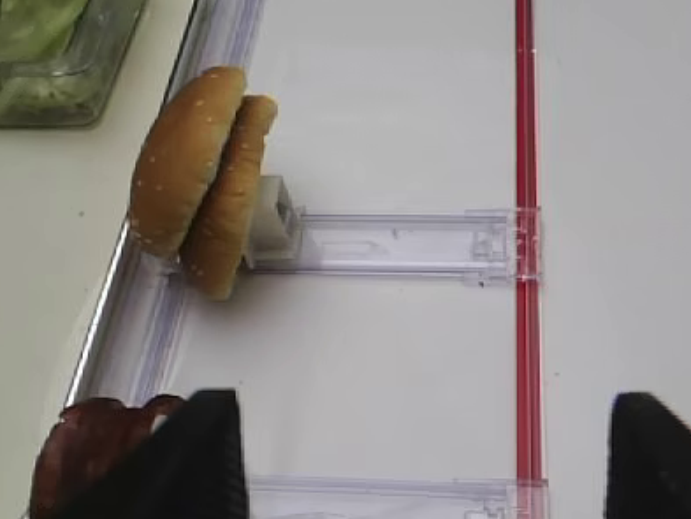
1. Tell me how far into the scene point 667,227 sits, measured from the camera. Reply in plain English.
Depth: 39.1 cm.
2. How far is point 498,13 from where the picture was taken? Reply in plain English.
48.6 cm from the camera.
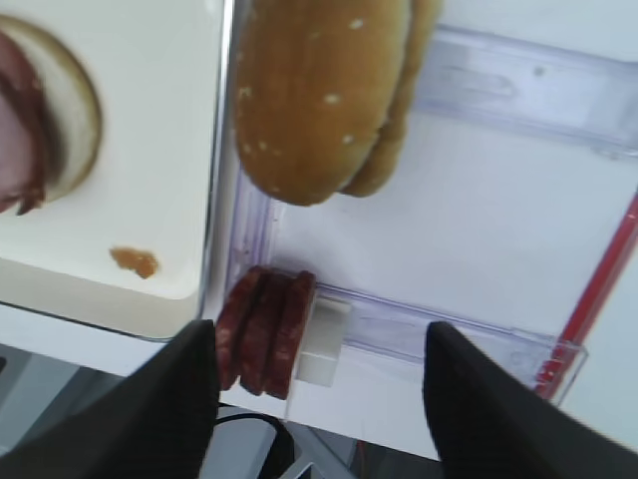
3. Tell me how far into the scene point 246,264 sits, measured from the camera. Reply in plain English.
Depth: 25.6 cm.
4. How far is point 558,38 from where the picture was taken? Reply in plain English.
18.7 cm from the camera.
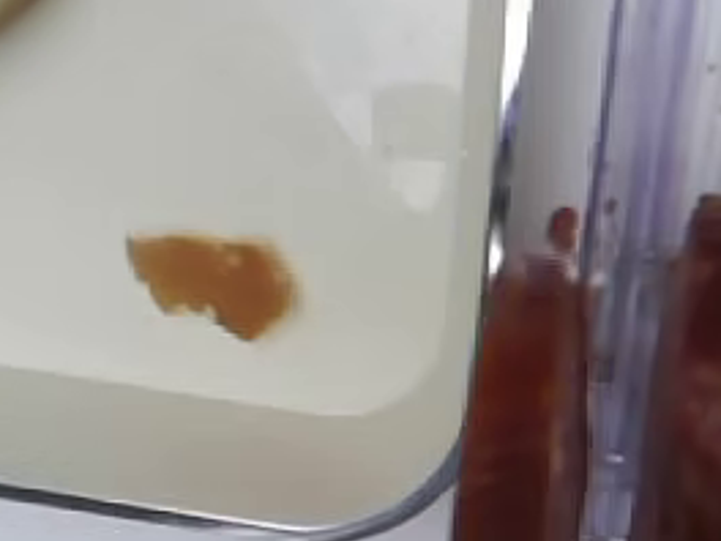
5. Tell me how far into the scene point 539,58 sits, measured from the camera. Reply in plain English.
Depth: 19.2 cm.
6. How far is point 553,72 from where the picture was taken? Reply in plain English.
19.2 cm from the camera.
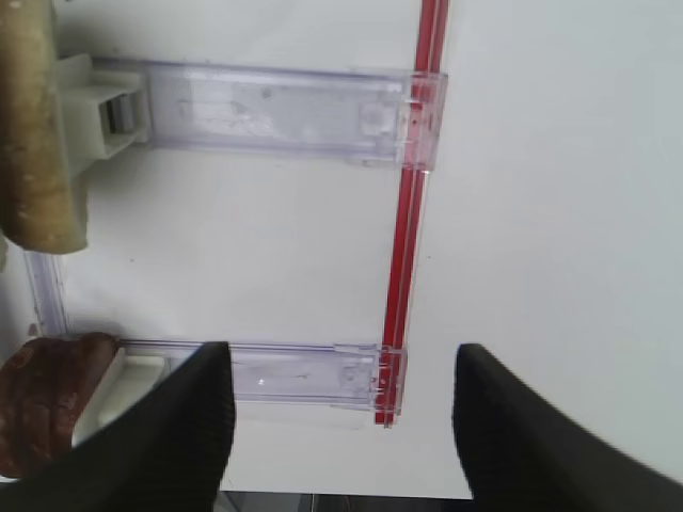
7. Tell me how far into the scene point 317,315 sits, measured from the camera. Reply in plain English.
Depth: 25.1 cm.
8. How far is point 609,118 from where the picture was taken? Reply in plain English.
21.2 cm from the camera.
